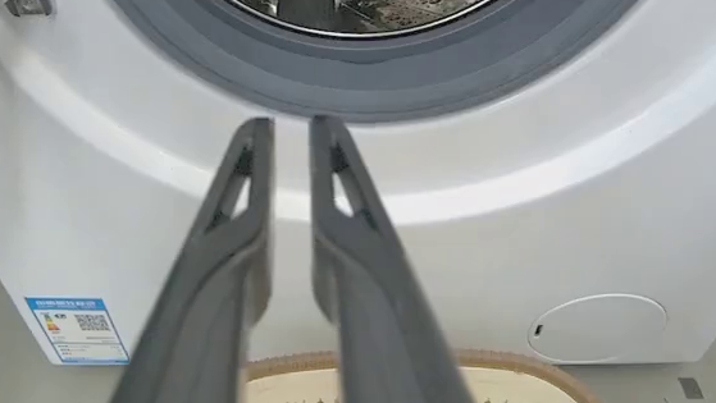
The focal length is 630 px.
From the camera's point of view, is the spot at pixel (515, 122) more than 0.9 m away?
no
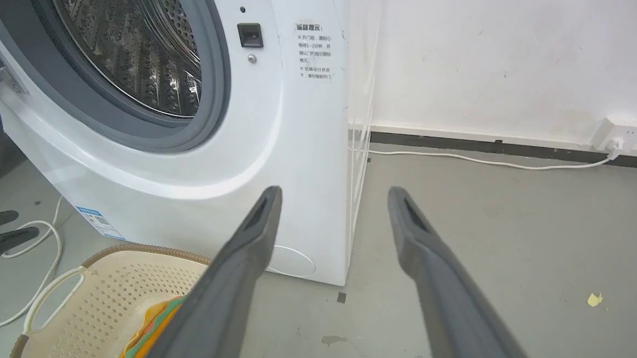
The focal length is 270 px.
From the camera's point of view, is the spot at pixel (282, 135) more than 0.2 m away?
yes
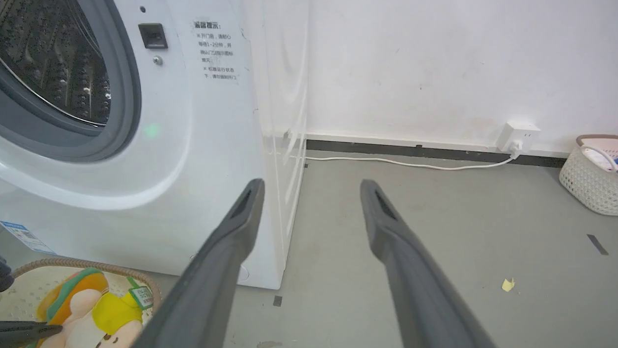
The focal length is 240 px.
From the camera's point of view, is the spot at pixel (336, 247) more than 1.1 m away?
no
